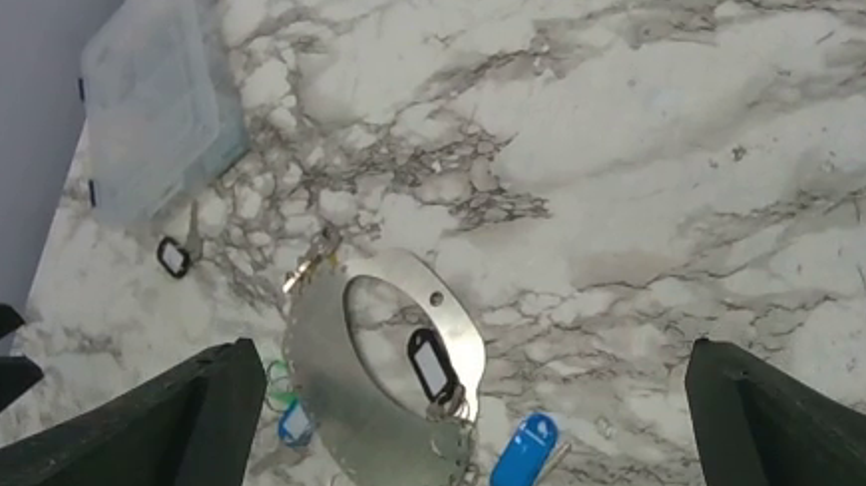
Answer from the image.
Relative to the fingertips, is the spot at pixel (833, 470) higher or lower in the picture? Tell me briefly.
The spot at pixel (833, 470) is lower in the picture.
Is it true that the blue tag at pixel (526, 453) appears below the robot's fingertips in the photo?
Yes.
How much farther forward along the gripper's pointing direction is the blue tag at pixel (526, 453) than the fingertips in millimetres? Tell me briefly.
Estimated 96 mm.
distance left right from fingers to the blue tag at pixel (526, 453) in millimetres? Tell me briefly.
Something like 20 mm to the right.
